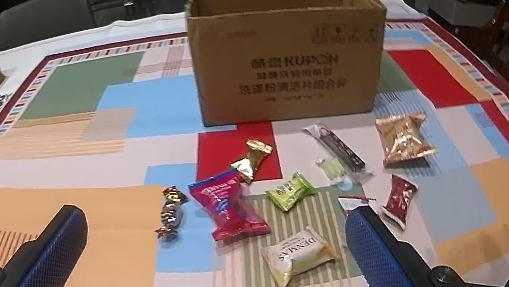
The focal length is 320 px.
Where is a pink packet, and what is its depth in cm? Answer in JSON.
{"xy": [228, 206], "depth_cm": 28.1}
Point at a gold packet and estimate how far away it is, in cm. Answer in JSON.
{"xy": [404, 139], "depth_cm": 31.3}
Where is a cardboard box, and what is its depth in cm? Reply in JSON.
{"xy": [287, 57], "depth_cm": 34.7}
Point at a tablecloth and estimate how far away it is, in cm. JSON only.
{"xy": [109, 248], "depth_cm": 29.0}
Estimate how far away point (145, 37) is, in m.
0.701
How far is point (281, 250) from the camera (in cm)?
24.3
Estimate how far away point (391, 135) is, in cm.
32.8
